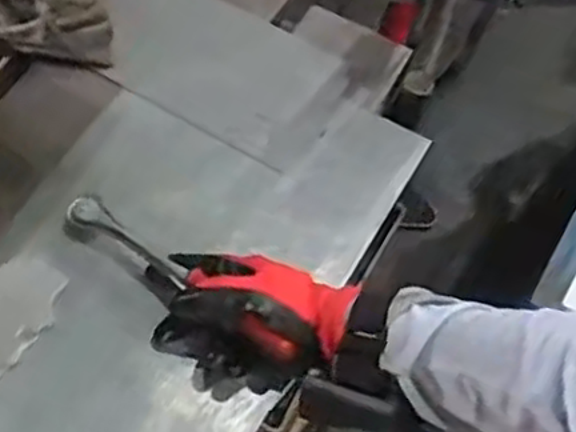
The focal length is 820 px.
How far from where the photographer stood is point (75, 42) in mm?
723

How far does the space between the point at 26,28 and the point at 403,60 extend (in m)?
0.345

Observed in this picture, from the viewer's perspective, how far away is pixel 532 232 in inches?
80.34

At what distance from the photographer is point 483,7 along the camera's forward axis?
132.5 cm

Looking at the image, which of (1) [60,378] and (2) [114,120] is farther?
(2) [114,120]

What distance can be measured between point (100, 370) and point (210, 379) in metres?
0.083

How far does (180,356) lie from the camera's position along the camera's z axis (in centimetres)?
61.4

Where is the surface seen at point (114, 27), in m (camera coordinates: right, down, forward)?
(-0.163, -0.175, 0.759)

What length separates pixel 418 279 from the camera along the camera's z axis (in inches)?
80.45

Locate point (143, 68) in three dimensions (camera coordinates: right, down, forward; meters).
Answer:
(-0.133, -0.134, 0.745)

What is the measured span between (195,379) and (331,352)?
121mm

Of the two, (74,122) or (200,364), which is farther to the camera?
(74,122)

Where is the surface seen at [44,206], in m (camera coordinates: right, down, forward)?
(-0.204, -0.008, 0.671)

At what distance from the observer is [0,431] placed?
575 mm

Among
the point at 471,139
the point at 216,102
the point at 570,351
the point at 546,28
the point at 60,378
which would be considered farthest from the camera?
the point at 471,139

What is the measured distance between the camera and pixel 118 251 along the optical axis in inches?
25.33

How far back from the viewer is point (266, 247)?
67.1cm

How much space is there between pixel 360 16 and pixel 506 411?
0.956 metres

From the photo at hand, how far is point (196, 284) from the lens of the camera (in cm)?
57.7

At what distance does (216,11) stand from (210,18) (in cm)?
1.0

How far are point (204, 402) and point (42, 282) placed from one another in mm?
159

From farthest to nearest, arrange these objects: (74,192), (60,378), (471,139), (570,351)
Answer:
(471,139) > (74,192) > (60,378) > (570,351)
